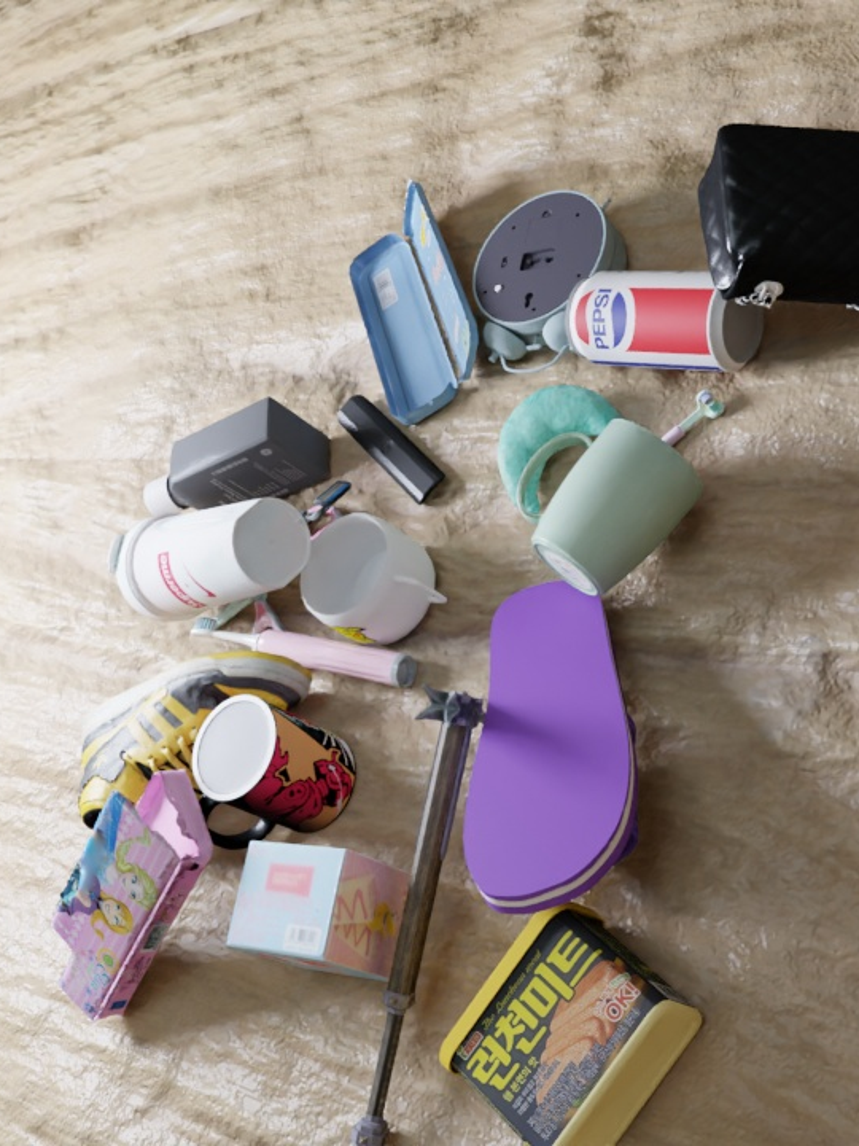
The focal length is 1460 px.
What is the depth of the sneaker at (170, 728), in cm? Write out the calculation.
Opposite edges: (79, 806), (309, 672)
True size across the line of sight ≈ 21.7 cm
Size in pixels = sqrt((309 - 79)^2 + (806 - 672)^2) = 266 px
Depth = focal length * true size / size in pixels = 1460 * 21.7 / 266 = 119.1 cm
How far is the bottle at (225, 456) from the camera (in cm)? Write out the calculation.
Opposite edges: (144, 491), (330, 462)
True size across the line of sight ≈ 16.8 cm
Size in pixels = sqrt((330 - 144)^2 + (491 - 462)^2) = 188 px
Depth = focal length * true size / size in pixels = 1460 * 16.8 / 188 = 130.5 cm
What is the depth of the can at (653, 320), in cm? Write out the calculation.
Opposite edges: (566, 320), (764, 320)
True size across the line of sight ≈ 14.5 cm
Size in pixels = 764 - 566 = 198 px
Depth = focal length * true size / size in pixels = 1460 * 14.5 / 198 = 106.9 cm
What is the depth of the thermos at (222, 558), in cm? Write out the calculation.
Opposite edges: (115, 581), (309, 534)
True size across the line of sight ≈ 16.6 cm
Size in pixels = sqrt((309 - 115)^2 + (581 - 534)^2) = 200 px
Depth = focal length * true size / size in pixels = 1460 * 16.6 / 200 = 121.2 cm
